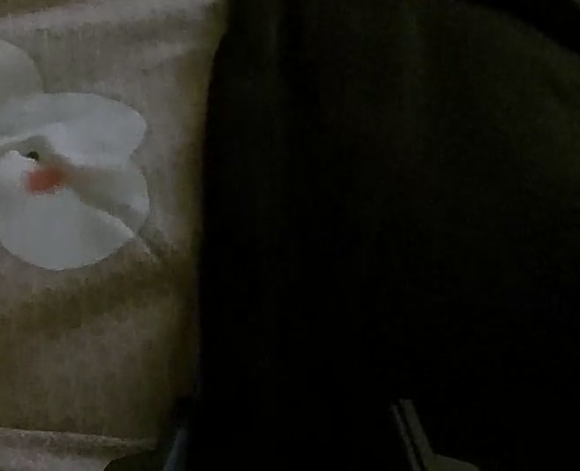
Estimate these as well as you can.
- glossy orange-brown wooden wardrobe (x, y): not in view
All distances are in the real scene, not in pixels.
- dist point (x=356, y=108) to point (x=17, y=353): 10.7 centimeters
